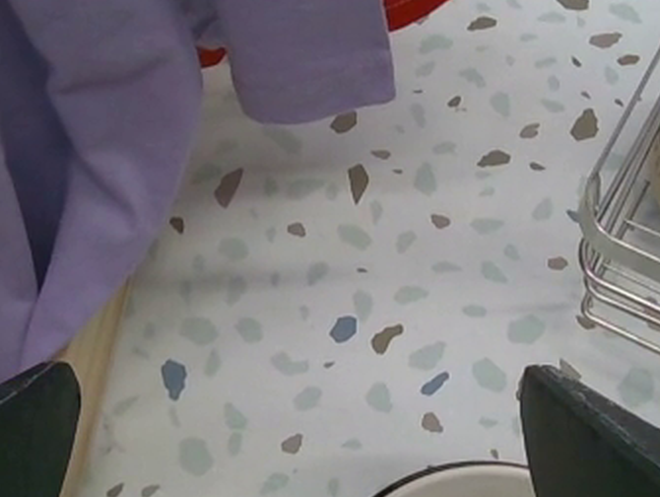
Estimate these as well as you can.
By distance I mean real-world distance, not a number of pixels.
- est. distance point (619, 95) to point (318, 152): 0.182 meters
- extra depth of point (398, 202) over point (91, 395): 0.059 meters
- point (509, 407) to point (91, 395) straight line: 0.201 meters
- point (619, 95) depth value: 0.454 meters
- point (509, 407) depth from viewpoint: 0.364 meters
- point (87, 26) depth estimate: 0.255 meters
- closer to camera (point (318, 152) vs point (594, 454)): Point (594, 454)
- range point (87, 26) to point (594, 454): 0.214 meters
